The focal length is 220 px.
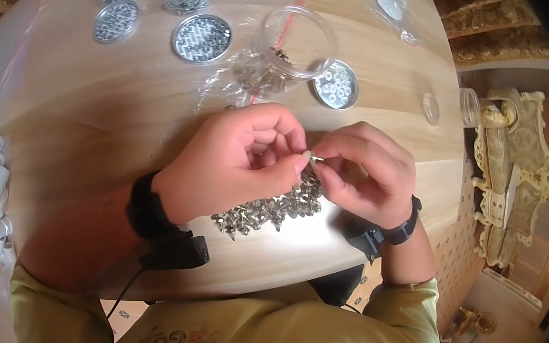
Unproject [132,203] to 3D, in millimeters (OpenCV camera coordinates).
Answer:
(-120, 26, 154)

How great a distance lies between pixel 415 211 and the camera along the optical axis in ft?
0.737

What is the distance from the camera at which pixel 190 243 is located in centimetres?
18.6

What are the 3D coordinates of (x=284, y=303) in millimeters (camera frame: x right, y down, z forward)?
(18, 192, 275)

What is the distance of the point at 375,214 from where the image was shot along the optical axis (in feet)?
0.615

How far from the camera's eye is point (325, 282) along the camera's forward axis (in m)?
0.386

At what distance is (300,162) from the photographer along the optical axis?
17.4 centimetres

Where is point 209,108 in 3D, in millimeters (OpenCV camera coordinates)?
(-68, -68, 218)

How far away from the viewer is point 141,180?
0.167 m

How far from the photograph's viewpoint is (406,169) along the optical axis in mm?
159

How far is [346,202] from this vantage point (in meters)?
0.187

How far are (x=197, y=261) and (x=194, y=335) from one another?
0.086 metres

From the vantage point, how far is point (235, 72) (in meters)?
0.218

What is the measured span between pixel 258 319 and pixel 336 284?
23.9cm
